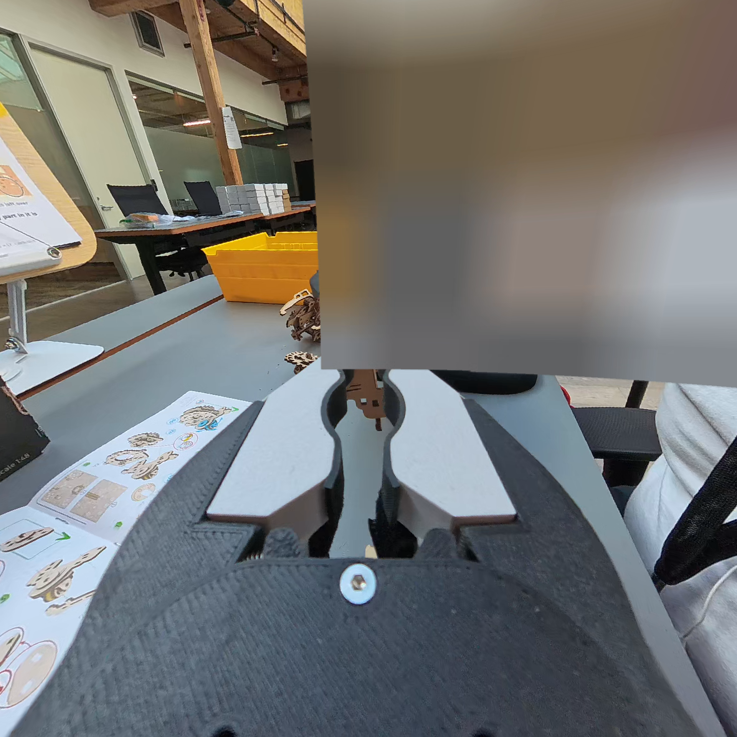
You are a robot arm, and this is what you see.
**Question:** Which is the closer of the two, the surface at (99, 57) or the surface at (65, 309)?
**Answer:** From the camera's viewpoint, the closer of the surface at (99, 57) and the surface at (65, 309) is the surface at (65, 309).

**Question:** As seen in the photo, which lies farther from the camera: the surface at (161, 56) or the surface at (30, 47)?
**Answer:** Given the surface at (161, 56) and the surface at (30, 47), the farther one from the lens is the surface at (161, 56).

**Question:** Tell me the depth offset from the surface at (139, 187) to the surface at (70, 104). I need it in meters. A rough figure will do.
**Answer:** Relative to the surface at (139, 187), the surface at (70, 104) is further back by 0.9 m.

**Question:** Please report the distance between the lens and the surface at (117, 278). I need it in meters. A rough figure will do.
**Answer:** From where the picture was taken, the surface at (117, 278) is about 4.2 m away.

**Question:** What is the true 3D distance from the surface at (117, 278) to the surface at (139, 187)? I need it in meters. A rough figure will do.
**Answer:** The distance separating the surface at (117, 278) and the surface at (139, 187) is roughly 2.2 m.

**Question:** Estimate the true distance between the surface at (161, 56) and the surface at (99, 57). I need it in meters. A rough figure will do.
**Answer:** Measured point to point, the surface at (161, 56) and the surface at (99, 57) are 1.1 m apart.

